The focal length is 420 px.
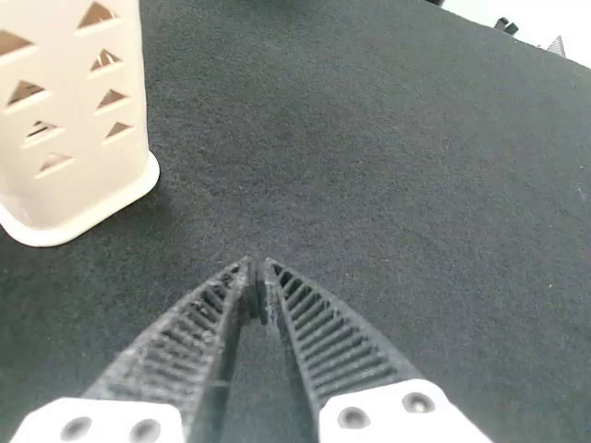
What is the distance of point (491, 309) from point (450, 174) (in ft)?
0.289

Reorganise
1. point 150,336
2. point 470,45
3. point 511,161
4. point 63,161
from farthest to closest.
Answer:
1. point 470,45
2. point 511,161
3. point 63,161
4. point 150,336

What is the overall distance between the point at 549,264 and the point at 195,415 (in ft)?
0.757

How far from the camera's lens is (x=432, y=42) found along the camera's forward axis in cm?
34.7

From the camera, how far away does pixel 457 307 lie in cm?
21.1

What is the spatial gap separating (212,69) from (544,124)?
0.246m

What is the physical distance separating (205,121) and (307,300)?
16.1cm

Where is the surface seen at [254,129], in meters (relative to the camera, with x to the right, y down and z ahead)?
(-0.021, -0.051, 0.250)

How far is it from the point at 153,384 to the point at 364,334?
48 mm

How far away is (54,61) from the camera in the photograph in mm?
132

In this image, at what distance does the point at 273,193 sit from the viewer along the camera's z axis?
226 millimetres

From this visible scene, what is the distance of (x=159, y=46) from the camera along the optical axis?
0.273 m

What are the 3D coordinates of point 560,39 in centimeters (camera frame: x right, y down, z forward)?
(79.7, -52.1, 123.7)

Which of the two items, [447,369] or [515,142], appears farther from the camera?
[515,142]

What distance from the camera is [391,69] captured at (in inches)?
12.32

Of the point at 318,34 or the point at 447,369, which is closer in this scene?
the point at 447,369

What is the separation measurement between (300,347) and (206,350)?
0.072 feet

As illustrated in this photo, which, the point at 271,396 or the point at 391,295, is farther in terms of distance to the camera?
the point at 391,295

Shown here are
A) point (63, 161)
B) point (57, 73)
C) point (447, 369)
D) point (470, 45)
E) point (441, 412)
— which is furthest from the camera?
point (470, 45)

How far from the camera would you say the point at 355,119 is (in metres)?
0.274

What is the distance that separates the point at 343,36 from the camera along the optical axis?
0.324 metres

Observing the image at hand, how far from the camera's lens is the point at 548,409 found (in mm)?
191

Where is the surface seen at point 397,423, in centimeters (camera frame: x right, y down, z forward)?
(1.9, 3.7, 7.6)
